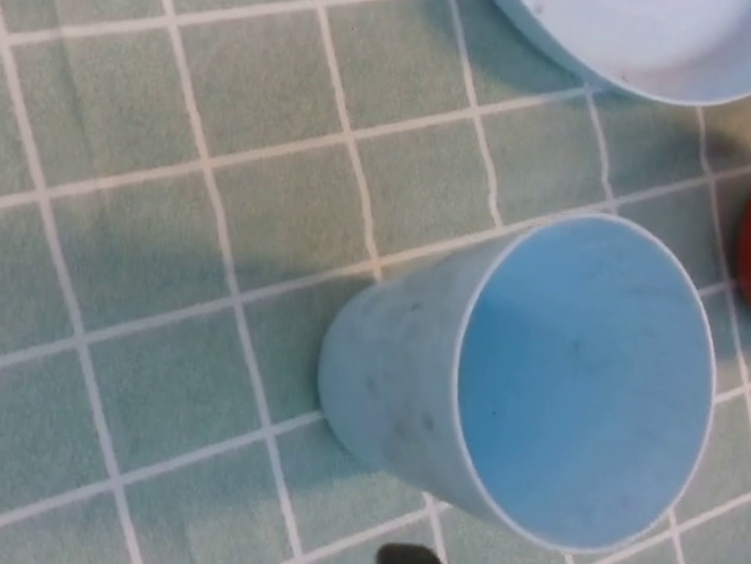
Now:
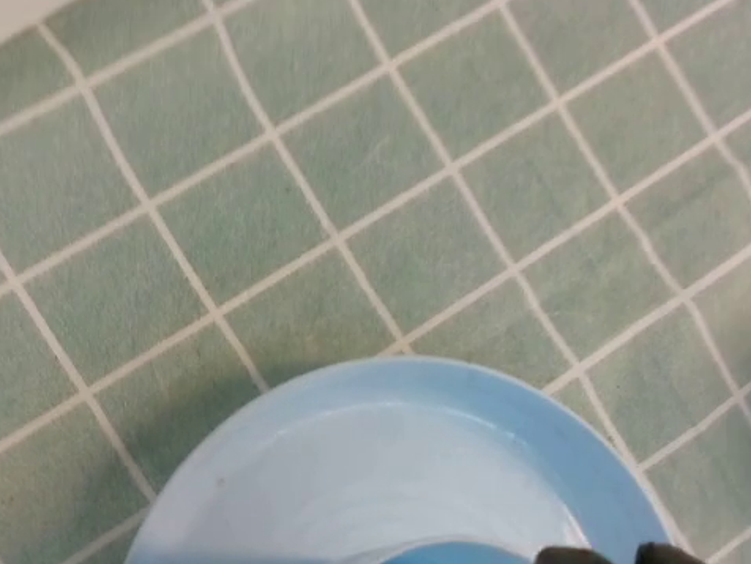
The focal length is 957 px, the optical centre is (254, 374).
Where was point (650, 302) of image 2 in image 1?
out of view
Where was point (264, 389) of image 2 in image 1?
out of view
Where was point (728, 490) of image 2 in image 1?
out of view
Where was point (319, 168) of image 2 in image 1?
out of view
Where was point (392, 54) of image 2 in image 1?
out of view
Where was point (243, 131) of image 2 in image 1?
out of view
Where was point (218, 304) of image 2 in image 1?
out of view
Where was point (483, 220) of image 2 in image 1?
out of view
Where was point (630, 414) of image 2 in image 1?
out of view
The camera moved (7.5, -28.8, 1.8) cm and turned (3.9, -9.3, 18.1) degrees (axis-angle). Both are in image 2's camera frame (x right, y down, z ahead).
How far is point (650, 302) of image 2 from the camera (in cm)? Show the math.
Match in image 1: out of view, so can't triangulate
Estimated depth ≈ 34.0 cm
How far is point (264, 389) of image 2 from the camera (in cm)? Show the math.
Match in image 1: out of view, so can't triangulate
Estimated depth ≈ 30.3 cm
